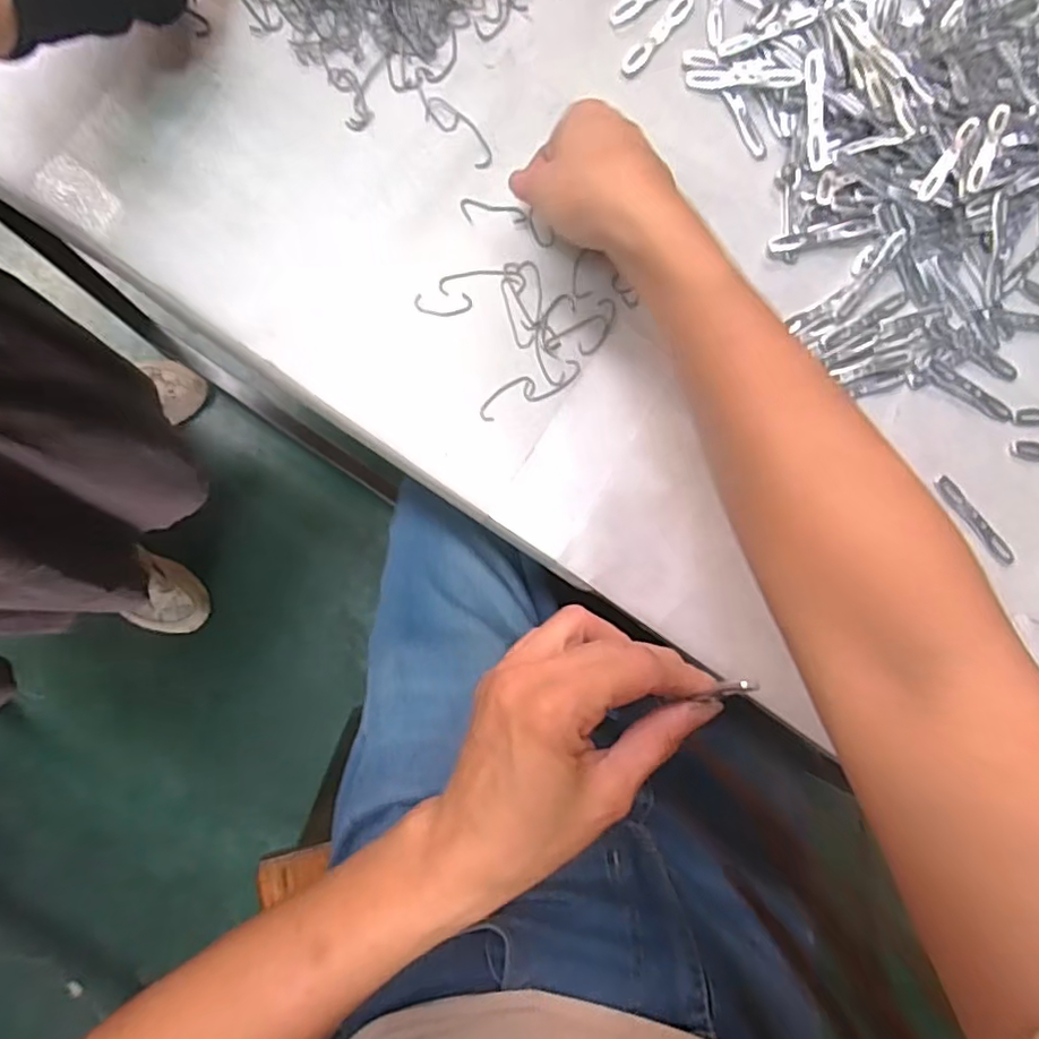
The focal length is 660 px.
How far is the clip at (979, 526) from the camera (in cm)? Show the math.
Opposite edges: (937, 479), (1011, 565)
Actual size ≈ 7.0 cm
Size in pixels = √((1011 − 937)² + (565 − 479)²) = 113 px
Depth = focal length × actual size / size in pixels = 660 × 7.0 / 113 = 40.9 cm
